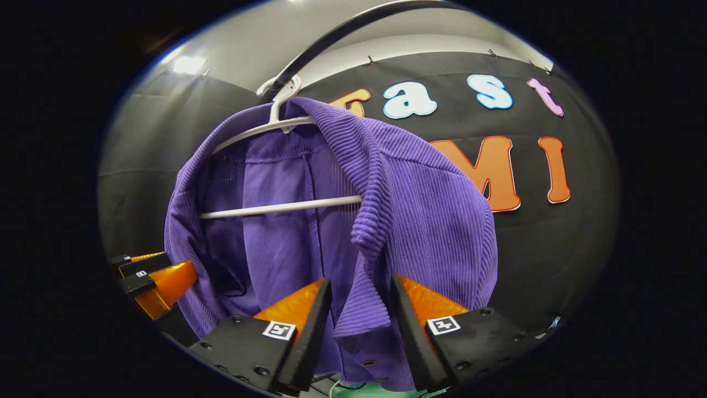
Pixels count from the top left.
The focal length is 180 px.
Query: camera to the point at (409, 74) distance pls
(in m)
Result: Its depth is about 0.625 metres.
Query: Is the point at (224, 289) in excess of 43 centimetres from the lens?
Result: No.
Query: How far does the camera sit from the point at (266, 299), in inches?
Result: It's 6.2 inches away.
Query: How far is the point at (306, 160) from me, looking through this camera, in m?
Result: Looks like 0.184 metres.
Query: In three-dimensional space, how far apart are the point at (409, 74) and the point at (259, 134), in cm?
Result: My estimate is 86.1 centimetres.
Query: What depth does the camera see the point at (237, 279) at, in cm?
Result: I'd say 19.3 centimetres.
